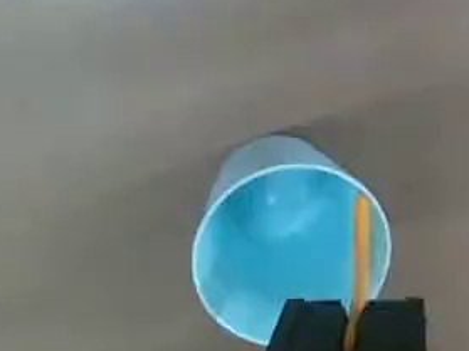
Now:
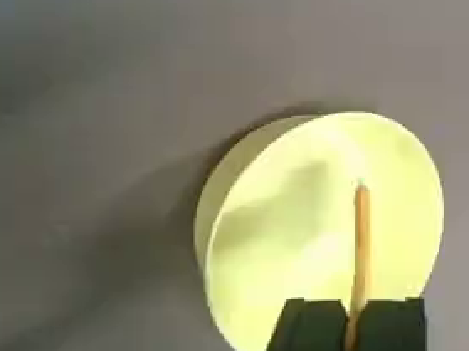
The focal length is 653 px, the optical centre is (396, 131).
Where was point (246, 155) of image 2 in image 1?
out of view
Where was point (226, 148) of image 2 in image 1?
out of view
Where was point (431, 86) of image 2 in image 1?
out of view
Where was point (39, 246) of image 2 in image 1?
out of view
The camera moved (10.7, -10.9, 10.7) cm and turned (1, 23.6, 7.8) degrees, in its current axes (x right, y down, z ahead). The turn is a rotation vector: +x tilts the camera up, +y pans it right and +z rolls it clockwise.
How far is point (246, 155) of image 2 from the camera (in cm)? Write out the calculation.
Match in image 1: out of view, so can't triangulate
Estimated depth ≈ 26.3 cm
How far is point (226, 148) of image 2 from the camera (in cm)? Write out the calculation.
Match in image 1: out of view, so can't triangulate
Estimated depth ≈ 29.0 cm
